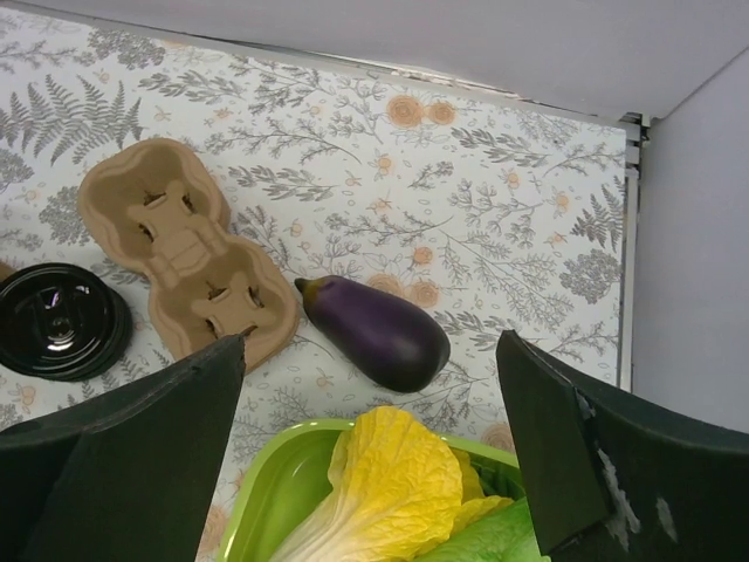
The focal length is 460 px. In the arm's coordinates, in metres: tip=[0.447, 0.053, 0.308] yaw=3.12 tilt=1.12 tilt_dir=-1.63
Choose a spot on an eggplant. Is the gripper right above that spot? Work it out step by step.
Eggplant: pixel (396, 344)
Going straight down, the gripper lands at: (347, 380)
Error right in the picture ≈ 0.036 m
Error up in the picture ≈ 0.026 m
Picture right, in the arm's axes = (cos(yaw), sin(yaw)) = (cos(3.12), sin(3.12)) = (-1.000, 0.022)
Picture up, in the arm's axes = (-sin(yaw), cos(yaw)) = (-0.022, -1.000)
Move = error right × picture right + error up × picture up = 0.036 × (-1.000, 0.022) + 0.026 × (-0.022, -1.000) = (-0.037, -0.025) m
Target = tip + move = (0.447, 0.053) + (-0.037, -0.025) = (0.410, 0.028) m
Length of the move = √((-0.037)² + (-0.025)²) = 0.045 m
Lined up (within 0.02 m)? 0.045 ≥ 0.02, so no
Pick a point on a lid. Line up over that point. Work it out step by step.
Lid: pixel (66, 327)
Going straight down, the gripper lands at: (347, 380)
Error right in the picture ≈ -0.229 m
Error up in the picture ≈ 0.038 m
Picture right, in the arm's axes = (cos(yaw), sin(yaw)) = (cos(3.12), sin(3.12)) = (-1.000, 0.022)
Picture up, in the arm's axes = (-sin(yaw), cos(yaw)) = (-0.022, -1.000)
Move = error right × picture right + error up × picture up = -0.229 × (-1.000, 0.022) + 0.038 × (-0.022, -1.000) = (0.228, -0.043) m
Target = tip + move = (0.447, 0.053) + (0.228, -0.043) = (0.675, 0.010) m
Length of the move = √(0.228² + (-0.043)²) = 0.232 m
Lined up to begin with (within 0.02 m)? 0.232 ≥ 0.02, so no
